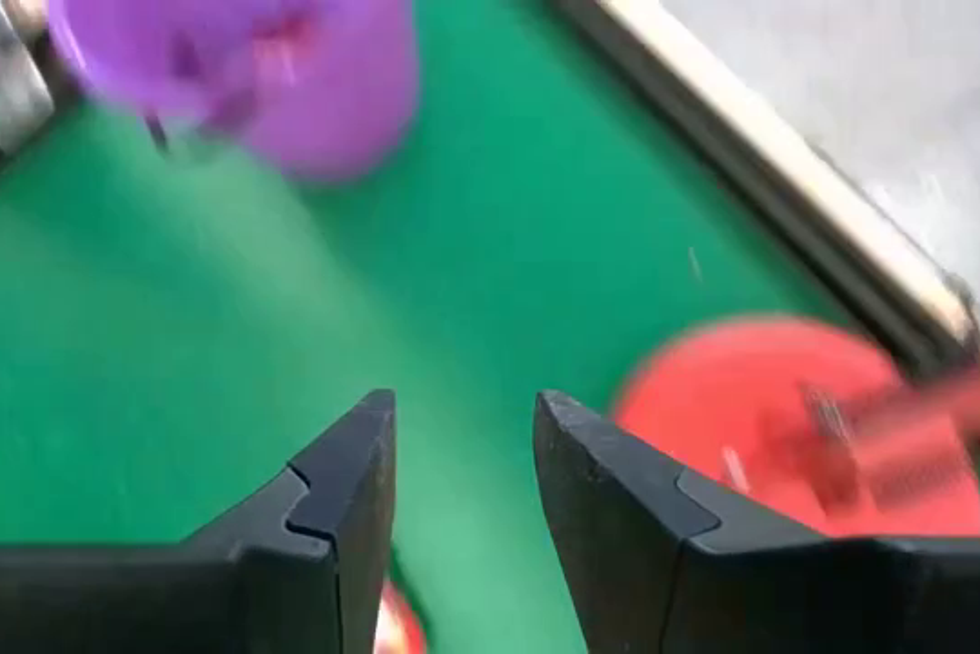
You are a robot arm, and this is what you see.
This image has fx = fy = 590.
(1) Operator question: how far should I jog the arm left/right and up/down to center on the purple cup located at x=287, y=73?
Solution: Left: 0.060 metres; up: 0.066 metres.
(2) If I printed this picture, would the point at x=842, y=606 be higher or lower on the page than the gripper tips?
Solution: Lower.
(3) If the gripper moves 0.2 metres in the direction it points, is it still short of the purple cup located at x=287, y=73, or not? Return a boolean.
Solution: False
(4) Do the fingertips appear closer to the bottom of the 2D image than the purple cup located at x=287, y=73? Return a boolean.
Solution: True.
